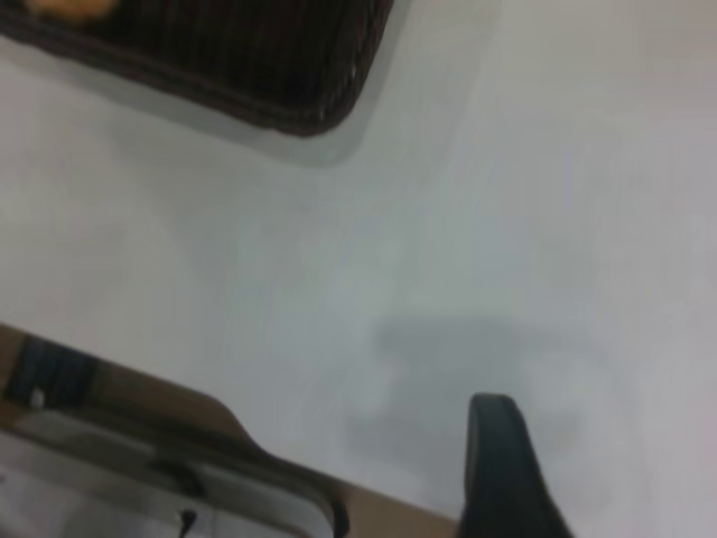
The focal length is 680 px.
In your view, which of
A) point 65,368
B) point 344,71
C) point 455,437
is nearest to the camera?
point 344,71

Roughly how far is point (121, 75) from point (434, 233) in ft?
0.789

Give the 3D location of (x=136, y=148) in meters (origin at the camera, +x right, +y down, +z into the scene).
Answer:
(-0.164, -0.096, 0.519)

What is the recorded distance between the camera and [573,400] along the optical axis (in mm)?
501

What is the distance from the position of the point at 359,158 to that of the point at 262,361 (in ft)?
0.555

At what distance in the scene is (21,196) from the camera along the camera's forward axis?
1.700 ft

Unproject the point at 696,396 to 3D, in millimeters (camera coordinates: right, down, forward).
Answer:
(250, 88, 501)

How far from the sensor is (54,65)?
0.524 meters

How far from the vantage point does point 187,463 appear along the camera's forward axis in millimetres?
920

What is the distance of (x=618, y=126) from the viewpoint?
0.515 m

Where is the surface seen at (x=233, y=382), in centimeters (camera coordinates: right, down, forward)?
(-8.8, 8.0, 50.6)

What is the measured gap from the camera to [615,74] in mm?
518

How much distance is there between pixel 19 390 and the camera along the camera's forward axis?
1.248 meters

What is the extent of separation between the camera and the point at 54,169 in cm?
51.9

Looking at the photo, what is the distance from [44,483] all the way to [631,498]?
58.0cm

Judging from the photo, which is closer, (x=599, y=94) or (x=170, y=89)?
(x=170, y=89)

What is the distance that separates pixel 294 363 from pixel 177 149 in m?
0.185

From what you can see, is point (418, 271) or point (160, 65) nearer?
point (160, 65)

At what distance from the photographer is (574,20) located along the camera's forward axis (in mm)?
520

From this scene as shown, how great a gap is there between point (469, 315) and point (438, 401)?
0.068 m

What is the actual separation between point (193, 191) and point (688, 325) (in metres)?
0.380

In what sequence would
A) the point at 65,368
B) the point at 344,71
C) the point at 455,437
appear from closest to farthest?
the point at 344,71, the point at 455,437, the point at 65,368

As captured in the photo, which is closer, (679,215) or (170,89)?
(170,89)
